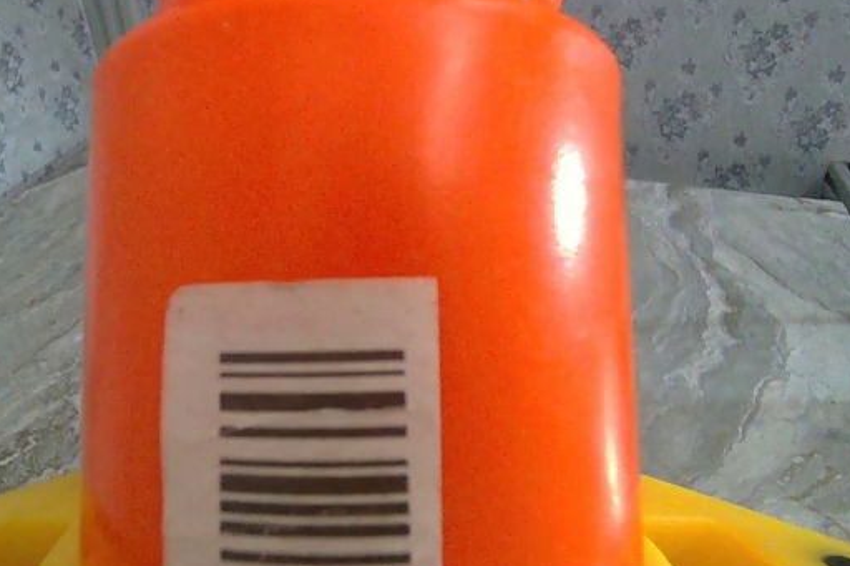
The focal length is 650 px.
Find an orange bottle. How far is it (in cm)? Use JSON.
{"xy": [356, 178], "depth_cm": 4.4}
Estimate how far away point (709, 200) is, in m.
0.54
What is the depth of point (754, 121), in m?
0.59
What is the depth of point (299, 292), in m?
0.04
